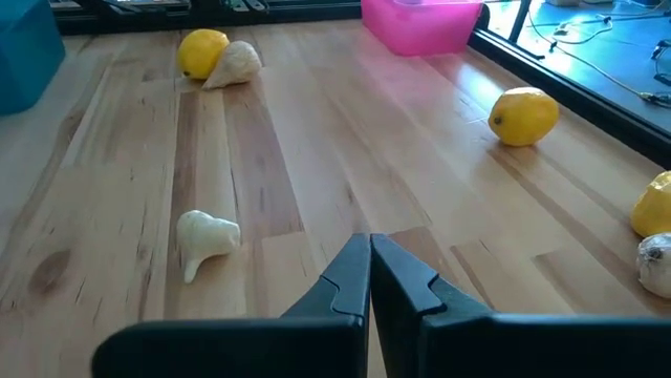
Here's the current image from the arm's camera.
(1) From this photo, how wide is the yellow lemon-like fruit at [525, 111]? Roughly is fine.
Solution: 51 mm or so.
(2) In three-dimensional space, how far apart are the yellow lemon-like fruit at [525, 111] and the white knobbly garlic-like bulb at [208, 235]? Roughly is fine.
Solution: I'd say 266 mm.
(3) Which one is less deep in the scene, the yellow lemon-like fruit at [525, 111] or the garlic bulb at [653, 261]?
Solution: I'd say the garlic bulb.
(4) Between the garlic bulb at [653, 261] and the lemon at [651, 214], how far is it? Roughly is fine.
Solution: Straight line: 44 mm.
